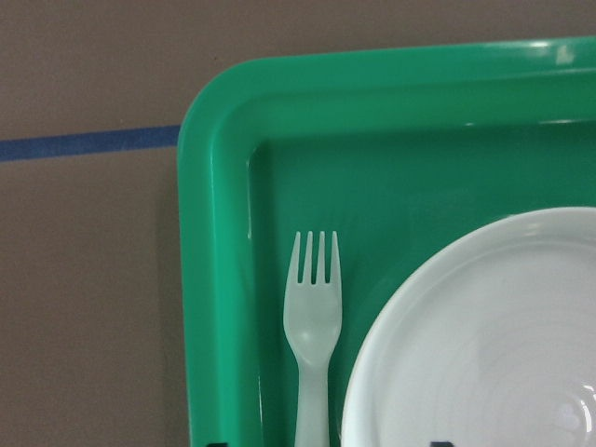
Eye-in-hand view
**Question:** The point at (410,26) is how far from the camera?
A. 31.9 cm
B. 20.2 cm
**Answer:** B

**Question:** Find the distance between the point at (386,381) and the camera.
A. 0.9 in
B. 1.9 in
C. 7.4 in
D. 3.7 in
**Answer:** C

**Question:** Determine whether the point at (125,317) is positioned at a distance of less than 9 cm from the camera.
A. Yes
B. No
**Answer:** B

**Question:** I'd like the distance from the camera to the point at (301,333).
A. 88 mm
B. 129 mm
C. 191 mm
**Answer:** C

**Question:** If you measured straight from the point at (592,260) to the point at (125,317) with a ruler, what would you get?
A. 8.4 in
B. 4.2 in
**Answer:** A

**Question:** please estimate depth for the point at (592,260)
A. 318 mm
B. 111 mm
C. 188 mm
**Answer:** C

